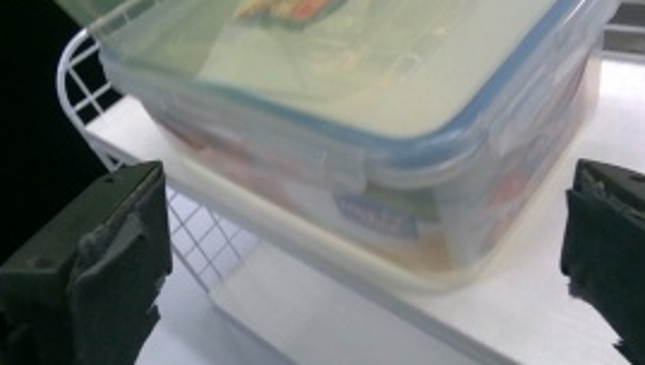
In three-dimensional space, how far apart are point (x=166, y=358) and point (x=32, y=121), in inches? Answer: Roughly 33.7 in.
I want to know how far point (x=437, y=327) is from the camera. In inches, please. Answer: Approximately 6.6 in.
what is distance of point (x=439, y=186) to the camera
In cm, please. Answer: That's 13.9 cm.
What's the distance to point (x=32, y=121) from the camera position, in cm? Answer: Approximately 109.2 cm.
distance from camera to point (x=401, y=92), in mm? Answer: 142 mm, roughly.
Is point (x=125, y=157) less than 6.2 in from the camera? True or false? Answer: False.
